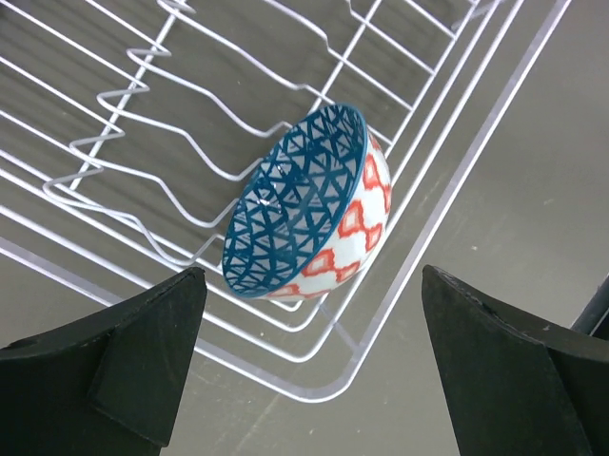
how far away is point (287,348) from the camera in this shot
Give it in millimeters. The depth is 292 mm.
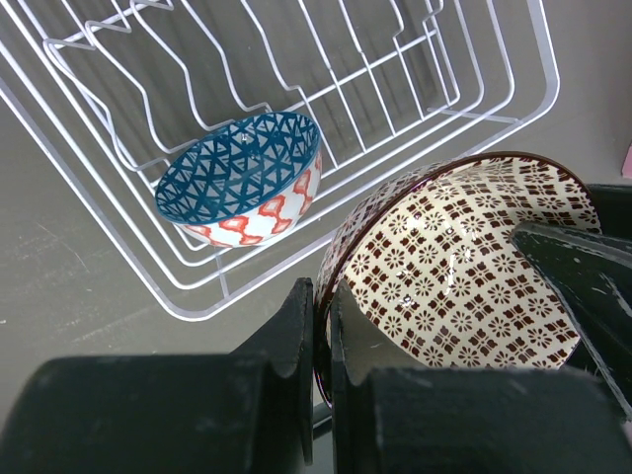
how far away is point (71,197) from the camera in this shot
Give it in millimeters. The depth is 301 mm.
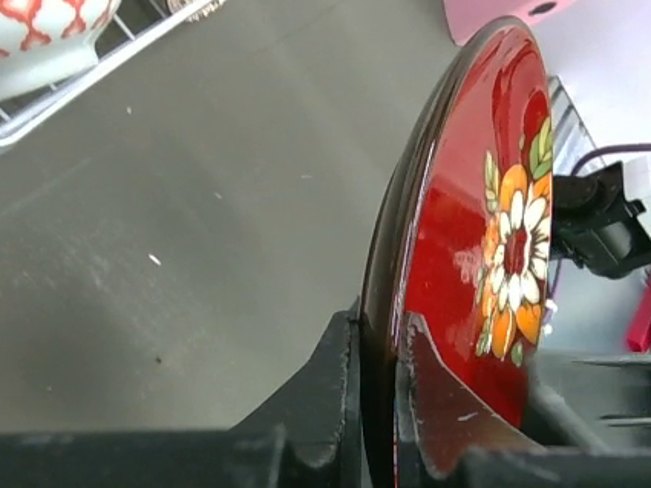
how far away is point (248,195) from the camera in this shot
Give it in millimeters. The depth is 402 mm.
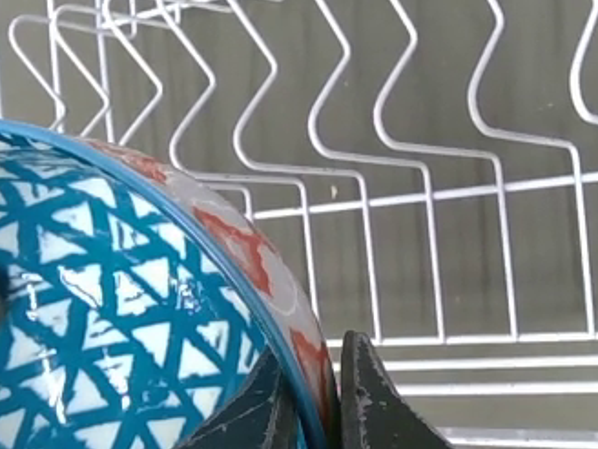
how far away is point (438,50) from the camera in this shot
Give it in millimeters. The depth is 319 mm.
